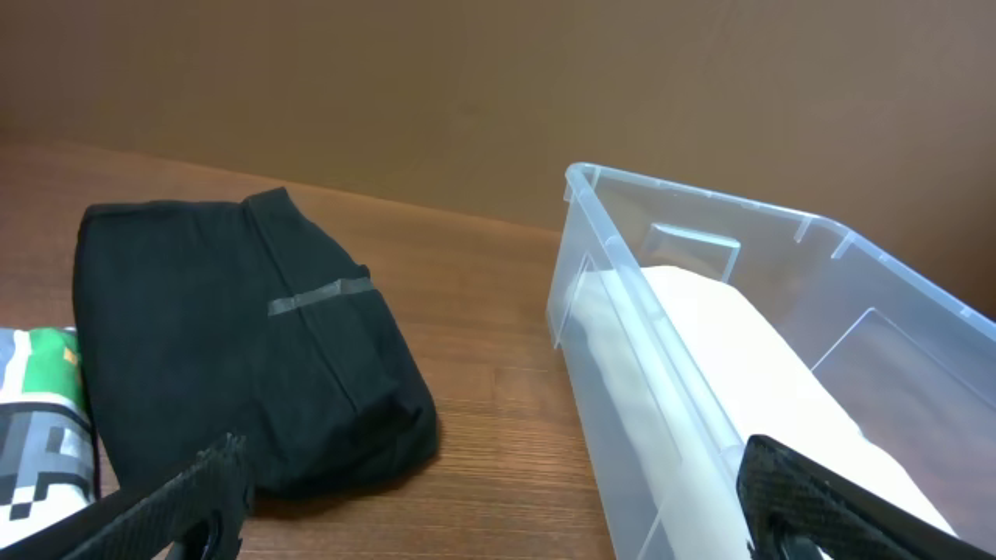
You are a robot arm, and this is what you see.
Which direction and how far sideways to align the fingertips with the folded black garment located at 235,358? I need it in cm. Tell me briefly. Answer: 14.6 centimetres left, approximately.
remaining TCP advance to the folded black garment located at 235,358? I need it in cm. Tell me briefly. Answer: Roughly 16.1 centimetres.
